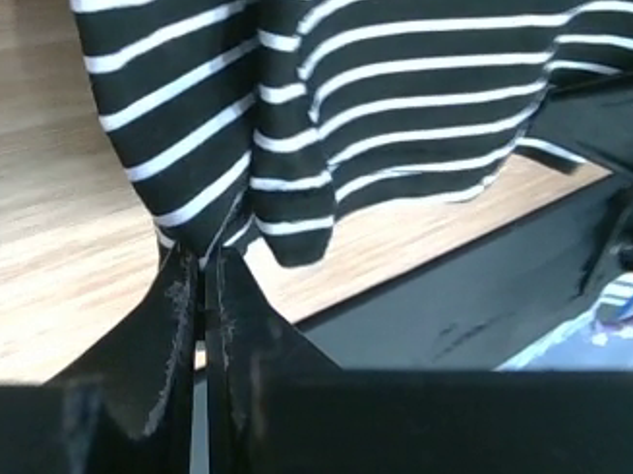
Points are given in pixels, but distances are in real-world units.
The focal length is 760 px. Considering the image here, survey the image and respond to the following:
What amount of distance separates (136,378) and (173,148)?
0.060m

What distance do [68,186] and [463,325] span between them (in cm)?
24.5

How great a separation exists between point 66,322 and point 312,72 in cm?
8.6

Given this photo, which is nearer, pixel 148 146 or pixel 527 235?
pixel 148 146

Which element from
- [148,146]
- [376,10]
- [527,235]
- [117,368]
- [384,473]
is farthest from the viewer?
[527,235]

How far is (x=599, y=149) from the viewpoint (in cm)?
22.0

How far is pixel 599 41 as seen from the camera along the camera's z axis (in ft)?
0.665

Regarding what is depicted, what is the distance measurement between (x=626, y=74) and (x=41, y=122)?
15.2cm

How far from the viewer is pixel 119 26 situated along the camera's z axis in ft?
0.392

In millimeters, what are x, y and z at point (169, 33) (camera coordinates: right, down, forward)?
(-25, -35, 127)

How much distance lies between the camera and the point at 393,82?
6.89 inches

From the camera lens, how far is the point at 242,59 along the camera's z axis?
5.62 inches

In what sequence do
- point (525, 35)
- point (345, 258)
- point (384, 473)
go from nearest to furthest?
point (384, 473) → point (525, 35) → point (345, 258)

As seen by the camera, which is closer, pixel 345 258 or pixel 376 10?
pixel 376 10

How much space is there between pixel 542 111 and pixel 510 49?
33 millimetres

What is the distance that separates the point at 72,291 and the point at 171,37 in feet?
0.254

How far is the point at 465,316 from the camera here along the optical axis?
36.2 cm

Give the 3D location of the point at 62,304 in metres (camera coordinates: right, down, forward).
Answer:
(-0.061, 0.016, 0.179)

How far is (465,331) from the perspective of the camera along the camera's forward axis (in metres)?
0.373

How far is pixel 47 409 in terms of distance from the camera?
0.032m

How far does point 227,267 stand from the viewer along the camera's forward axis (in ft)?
0.401

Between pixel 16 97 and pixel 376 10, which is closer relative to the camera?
pixel 16 97

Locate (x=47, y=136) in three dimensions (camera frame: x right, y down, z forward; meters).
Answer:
(-0.054, -0.020, 0.147)
